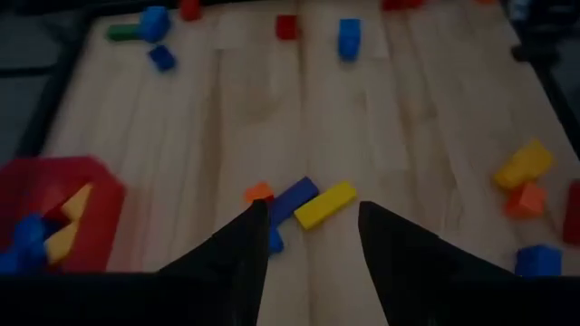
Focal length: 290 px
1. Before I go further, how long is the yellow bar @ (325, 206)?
Approximately 3.0 inches.
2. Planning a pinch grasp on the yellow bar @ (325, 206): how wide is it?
1.0 inches wide.
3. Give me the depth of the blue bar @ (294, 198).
The depth is 13.8 inches.
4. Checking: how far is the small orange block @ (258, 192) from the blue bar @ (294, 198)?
I'd say 1.7 inches.
